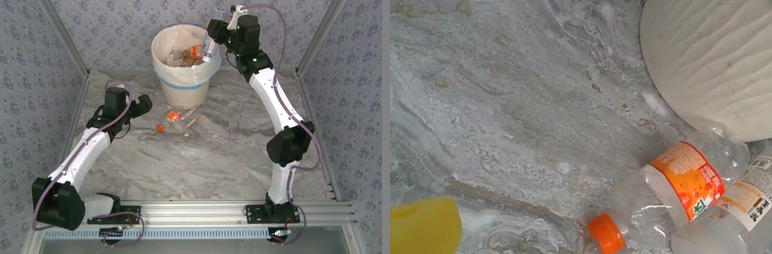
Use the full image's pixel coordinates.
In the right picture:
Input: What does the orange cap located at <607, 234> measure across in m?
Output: 0.019
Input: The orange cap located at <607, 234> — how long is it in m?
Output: 0.030
